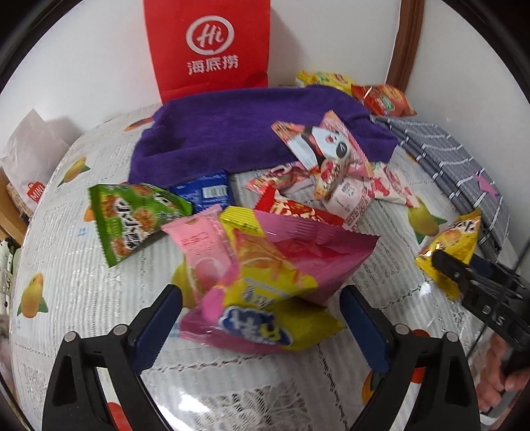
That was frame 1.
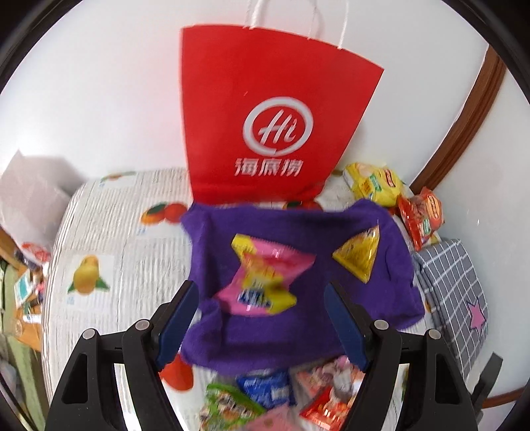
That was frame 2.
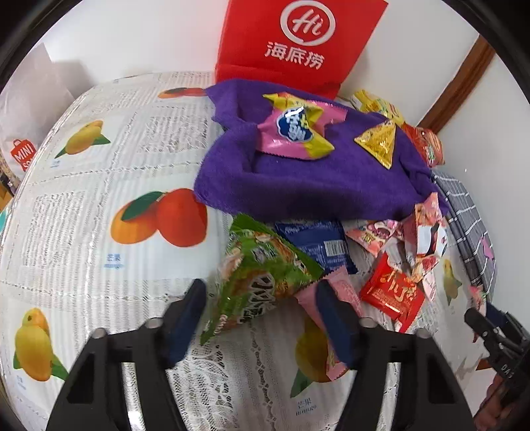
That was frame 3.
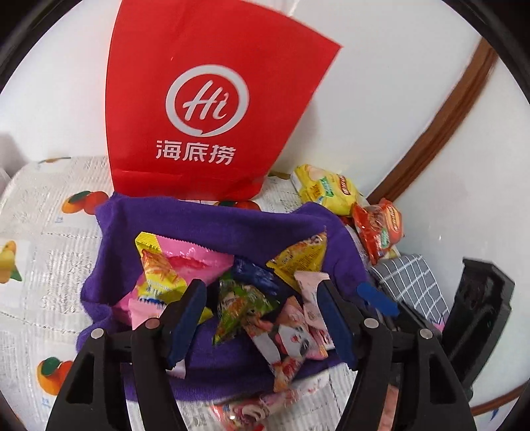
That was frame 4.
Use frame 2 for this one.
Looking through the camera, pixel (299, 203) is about 37 cm away.
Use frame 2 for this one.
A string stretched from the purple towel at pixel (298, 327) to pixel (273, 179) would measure 21 cm.
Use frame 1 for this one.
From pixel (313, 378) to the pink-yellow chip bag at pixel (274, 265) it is 9 cm.
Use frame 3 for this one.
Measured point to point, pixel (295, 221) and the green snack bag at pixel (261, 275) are 8 cm apart.
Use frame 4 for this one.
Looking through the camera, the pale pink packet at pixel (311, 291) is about 22 cm away.
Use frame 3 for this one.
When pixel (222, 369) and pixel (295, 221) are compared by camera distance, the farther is pixel (295, 221).
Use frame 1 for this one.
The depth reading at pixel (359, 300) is 9 cm.
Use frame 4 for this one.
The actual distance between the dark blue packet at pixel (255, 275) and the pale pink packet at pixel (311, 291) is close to 7 cm.
